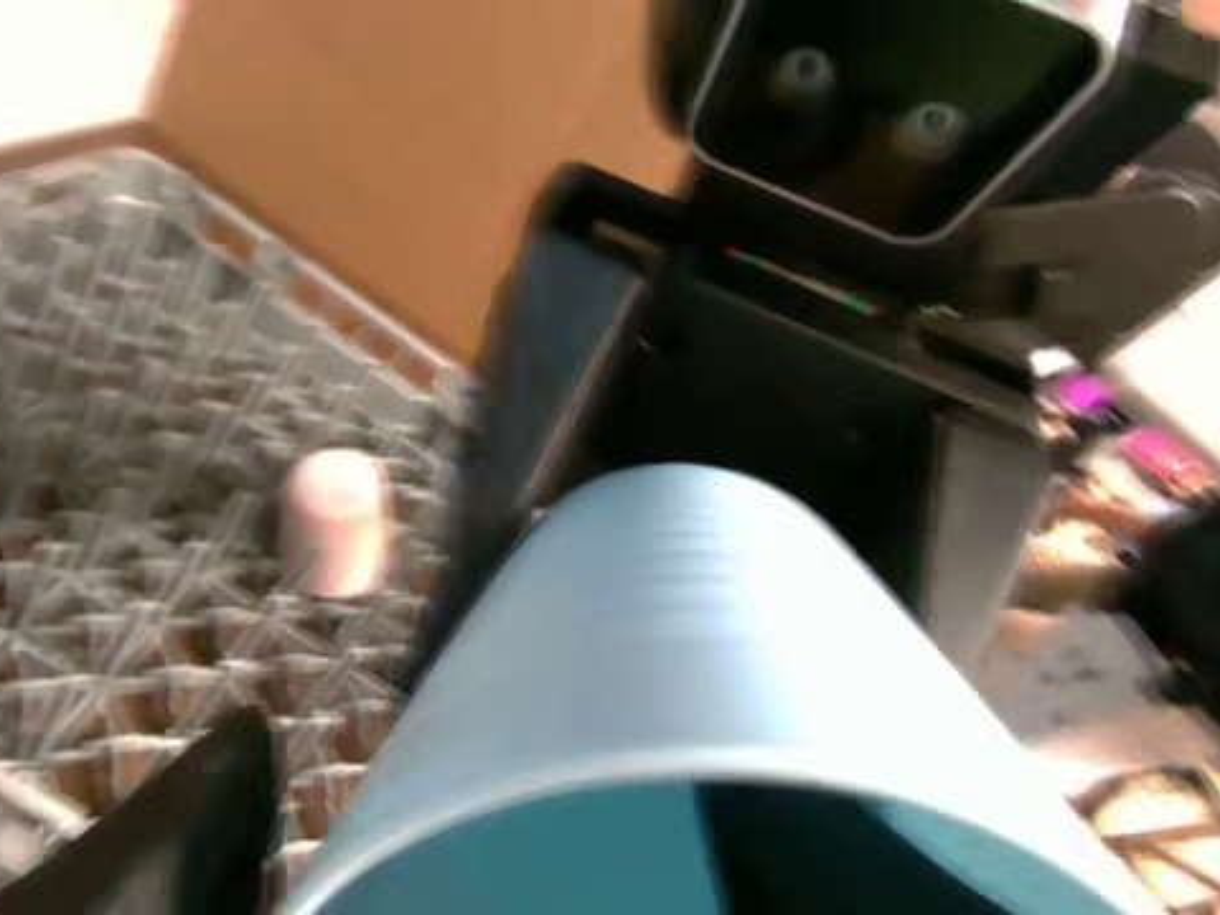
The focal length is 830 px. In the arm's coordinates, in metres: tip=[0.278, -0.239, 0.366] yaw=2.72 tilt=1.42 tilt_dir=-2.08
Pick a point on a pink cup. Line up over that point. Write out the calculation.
Pink cup: pixel (334, 519)
Where the gripper would land: below the image
Error right in the image ≈ 0.045 m
Error up in the image ≈ 0.336 m
Image right, in the arm's axes = (cos(yaw), sin(yaw)) = (cos(2.72), sin(2.72)) = (-0.912, 0.409)
Image up, in the arm's axes = (-sin(yaw), cos(yaw)) = (-0.409, -0.912)
Move = error right · image right + error up · image up = 0.045 · (-0.912, 0.409) + 0.336 · (-0.409, -0.912) = (-0.178, -0.288) m
New position = tip + move = (0.278, -0.239) + (-0.178, -0.288) = (0.100, -0.527) m
Length of the move = √((-0.178)² + (-0.288)²) = 0.339 m
Lined up before moving (within 0.02 m)? 0.339 ≥ 0.02, so no
